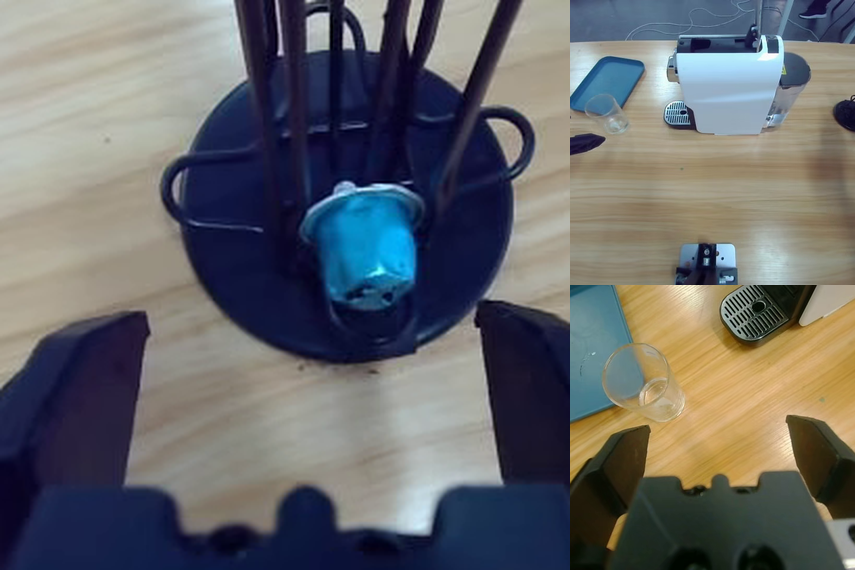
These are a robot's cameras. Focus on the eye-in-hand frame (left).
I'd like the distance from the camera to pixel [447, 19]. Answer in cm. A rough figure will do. Depth: 24 cm.
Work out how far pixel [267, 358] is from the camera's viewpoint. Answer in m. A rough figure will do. The camera is 0.20 m from pixel [267, 358].
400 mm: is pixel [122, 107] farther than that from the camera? No
